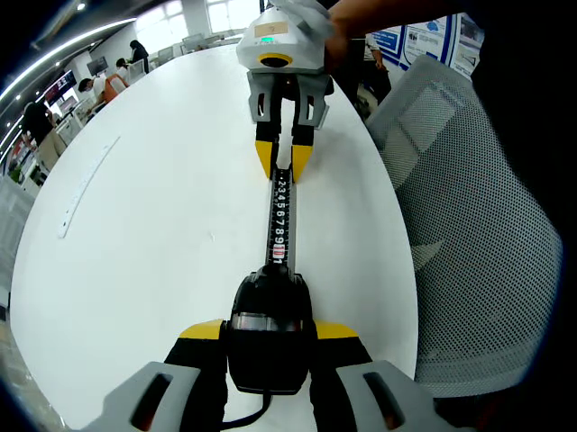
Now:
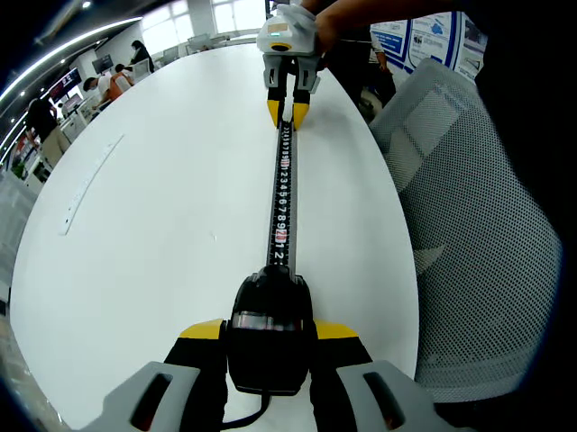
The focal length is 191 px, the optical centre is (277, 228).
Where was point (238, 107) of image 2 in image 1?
[233, 107]
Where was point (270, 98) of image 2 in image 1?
moved
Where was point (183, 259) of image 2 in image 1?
[180, 261]
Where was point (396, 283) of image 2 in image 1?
[394, 281]
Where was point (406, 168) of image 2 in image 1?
[402, 165]
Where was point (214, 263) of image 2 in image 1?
[211, 264]
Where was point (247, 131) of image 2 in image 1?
[242, 131]
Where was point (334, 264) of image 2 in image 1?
[332, 263]
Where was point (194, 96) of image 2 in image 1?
[189, 97]
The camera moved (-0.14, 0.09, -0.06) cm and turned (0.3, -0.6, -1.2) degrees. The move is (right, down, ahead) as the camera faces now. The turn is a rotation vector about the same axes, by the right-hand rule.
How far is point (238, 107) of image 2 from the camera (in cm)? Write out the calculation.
Same point in image 1: (233, 107)
Lens distortion: too large to triangulate
Depth by eye ≈ 33.3 cm
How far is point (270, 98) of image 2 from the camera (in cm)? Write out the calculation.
Same point in image 1: it moved, so can't triangulate
Depth by eye ≈ 25.5 cm
